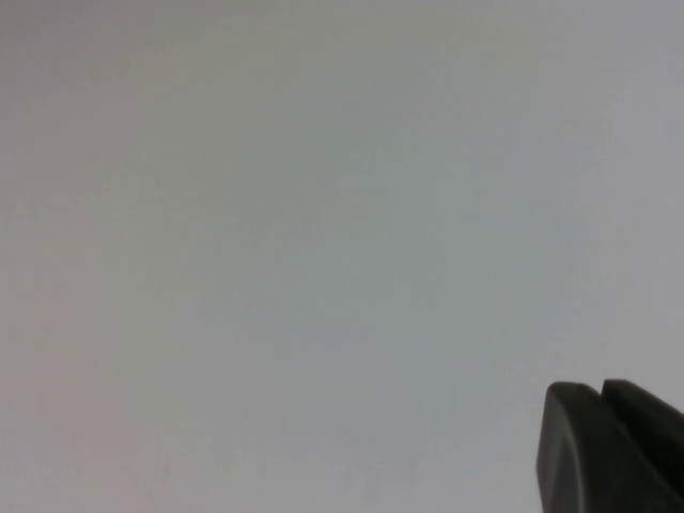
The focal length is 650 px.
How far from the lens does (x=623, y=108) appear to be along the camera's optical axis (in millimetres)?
572

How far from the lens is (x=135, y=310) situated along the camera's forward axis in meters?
0.570

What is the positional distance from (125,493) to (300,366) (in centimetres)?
18.2

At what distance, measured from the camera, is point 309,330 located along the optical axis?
56.3 centimetres

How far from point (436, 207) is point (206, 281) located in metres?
0.211

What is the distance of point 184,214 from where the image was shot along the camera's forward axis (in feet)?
1.886

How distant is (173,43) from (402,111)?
8.39 inches

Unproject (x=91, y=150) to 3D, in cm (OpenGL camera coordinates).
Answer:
(-22.4, 9.9, -58.1)

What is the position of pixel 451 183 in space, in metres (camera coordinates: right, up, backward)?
(0.094, 0.068, -0.569)

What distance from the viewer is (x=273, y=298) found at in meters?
0.567

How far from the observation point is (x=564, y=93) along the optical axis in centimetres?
57.4

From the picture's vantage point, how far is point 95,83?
58.4 cm

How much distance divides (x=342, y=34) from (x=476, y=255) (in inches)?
9.05

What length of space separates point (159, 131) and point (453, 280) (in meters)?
0.290

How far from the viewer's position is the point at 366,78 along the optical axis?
0.579m

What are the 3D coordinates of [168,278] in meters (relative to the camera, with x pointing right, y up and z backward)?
(-0.154, -0.015, -0.571)

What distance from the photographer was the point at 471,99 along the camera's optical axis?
575mm

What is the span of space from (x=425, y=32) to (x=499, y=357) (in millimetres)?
293
